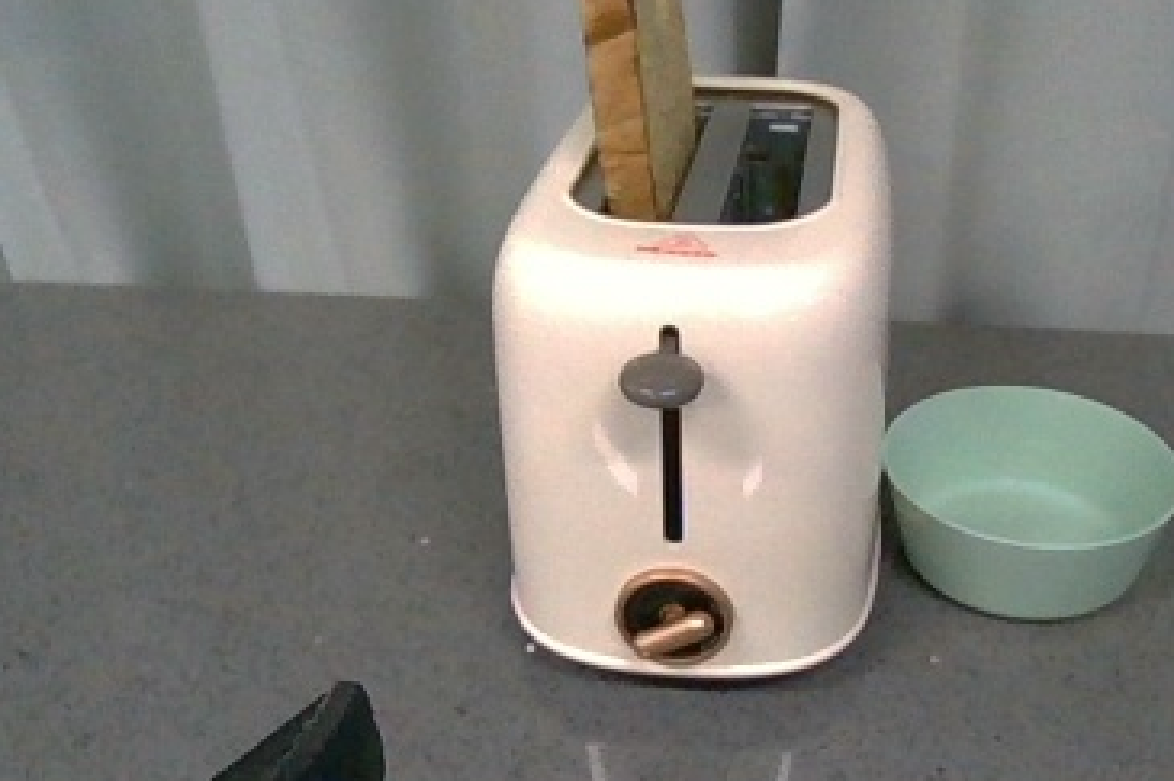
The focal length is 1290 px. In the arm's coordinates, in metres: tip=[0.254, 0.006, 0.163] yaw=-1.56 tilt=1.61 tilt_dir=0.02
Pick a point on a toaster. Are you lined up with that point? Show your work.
Toaster: pixel (693, 419)
Spot straight below the gripper: below the picture
Gap right in the picture ≈ -0.027 m
Gap up in the picture ≈ 0.269 m
Picture right, in the arm's axes = (cos(yaw), sin(yaw)) = (cos(-1.56), sin(-1.56)) = (0.011, -1.000)
Picture up, in the arm's axes = (-sin(yaw), cos(yaw)) = (1.000, 0.011)
Move = gap right * picture right + gap up * picture up = -0.027 * (0.011, -1.000) + 0.269 * (1.000, 0.011) = (0.269, 0.030) m
Target = tip + move = (0.254, 0.006) + (0.269, 0.030) = (0.523, 0.036) m
Length of the move = sqrt(0.269^2 + 0.030^2) = 0.271 m
Lined up (within 0.02 m)? 0.271 >= 0.02, so no
